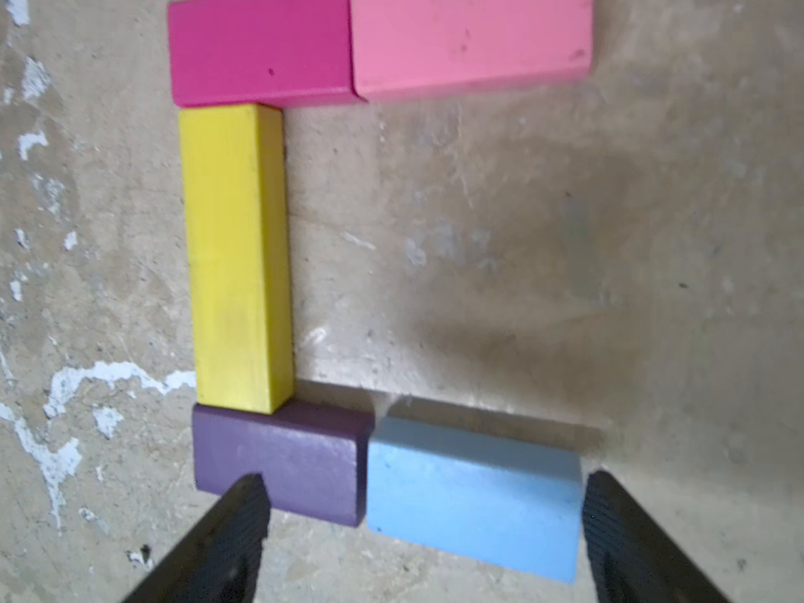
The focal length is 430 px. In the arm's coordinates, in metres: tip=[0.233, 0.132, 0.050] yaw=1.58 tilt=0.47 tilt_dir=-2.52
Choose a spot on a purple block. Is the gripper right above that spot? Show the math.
Purple block: at (305, 447)
Going straight down, the gripper lands at: (457, 419)
Error right in the image ≈ -0.045 m
Error up in the image ≈ -0.010 m
Image right, in the arm's axes = (cos(yaw), sin(yaw)) = (cos(1.58), sin(1.58)) = (-0.009, 1.000)
Image up, in the arm's axes = (-sin(yaw), cos(yaw)) = (-1.000, -0.009)
Move = error right * image right + error up * image up = -0.045 * (-0.009, 1.000) + (-0.010) * (-1.000, -0.009) = (0.010, -0.045) m
New position = tip + move = (0.233, 0.132) + (0.010, -0.045) = (0.243, 0.087) m
Distance to move = sqrt(0.010^2 + (-0.045)^2) = 0.046 m
Lined up (within 0.02 m)? 0.046 >= 0.02, so no
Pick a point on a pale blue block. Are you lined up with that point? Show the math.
Pale blue block: at (481, 498)
Going straight down, the gripper lands at: (457, 419)
Error right in the image ≈ 0.009 m
Error up in the image ≈ -0.016 m
Image right, in the arm's axes = (cos(yaw), sin(yaw)) = (cos(1.58), sin(1.58)) = (-0.009, 1.000)
Image up, in the arm's axes = (-sin(yaw), cos(yaw)) = (-1.000, -0.009)
Move = error right * image right + error up * image up = 0.009 * (-0.009, 1.000) + (-0.016) * (-1.000, -0.009) = (0.016, 0.009) m
New position = tip + move = (0.233, 0.132) + (0.016, 0.009) = (0.249, 0.141) m
Distance to move = sqrt(0.016^2 + 0.009^2) = 0.018 m
Lined up (within 0.02 m)? 0.018 < 0.02, so yes
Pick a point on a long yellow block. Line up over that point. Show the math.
Long yellow block: at (228, 136)
Going straight down, the gripper lands at: (457, 419)
Error right in the image ≈ -0.067 m
Error up in the image ≈ 0.080 m
Image right, in the arm's axes = (cos(yaw), sin(yaw)) = (cos(1.58), sin(1.58)) = (-0.009, 1.000)
Image up, in the arm's axes = (-sin(yaw), cos(yaw)) = (-1.000, -0.009)
Move = error right * image right + error up * image up = -0.067 * (-0.009, 1.000) + 0.080 * (-1.000, -0.009) = (-0.079, -0.068) m
New position = tip + move = (0.233, 0.132) + (-0.079, -0.068) = (0.154, 0.064) m
Distance to move = sqrt((-0.079)^2 + (-0.068)^2) = 0.104 m
Lined up already (within 0.02 m)? 0.104 >= 0.02, so no
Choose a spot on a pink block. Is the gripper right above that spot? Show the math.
Pink block: at (481, 18)
Going straight down, the gripper lands at: (457, 419)
Error right in the image ≈ 0.008 m
Error up in the image ≈ 0.103 m
Image right, in the arm's axes = (cos(yaw), sin(yaw)) = (cos(1.58), sin(1.58)) = (-0.009, 1.000)
Image up, in the arm's axes = (-sin(yaw), cos(yaw)) = (-1.000, -0.009)
Move = error right * image right + error up * image up = 0.008 * (-0.009, 1.000) + 0.103 * (-1.000, -0.009) = (-0.103, 0.007) m
New position = tip + move = (0.233, 0.132) + (-0.103, 0.007) = (0.130, 0.139) m
Distance to move = sqrt((-0.103)^2 + 0.007^2) = 0.103 m
Lined up (within 0.02 m)? 0.103 >= 0.02, so no
